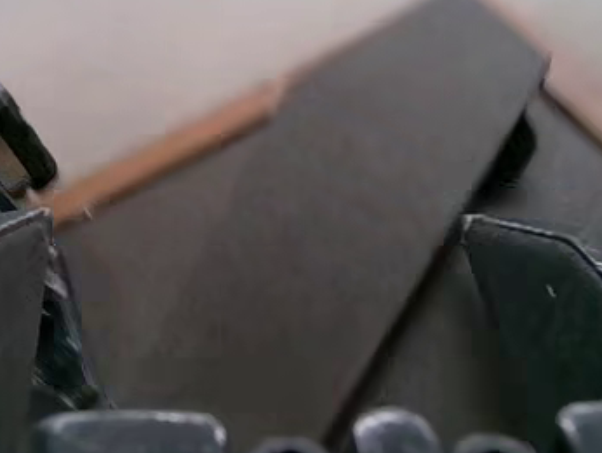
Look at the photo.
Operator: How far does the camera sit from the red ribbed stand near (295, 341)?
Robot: not found
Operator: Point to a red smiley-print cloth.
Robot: no red smiley-print cloth in view
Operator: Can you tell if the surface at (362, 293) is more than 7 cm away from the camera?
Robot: yep
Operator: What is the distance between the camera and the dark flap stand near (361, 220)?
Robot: 12.7 cm
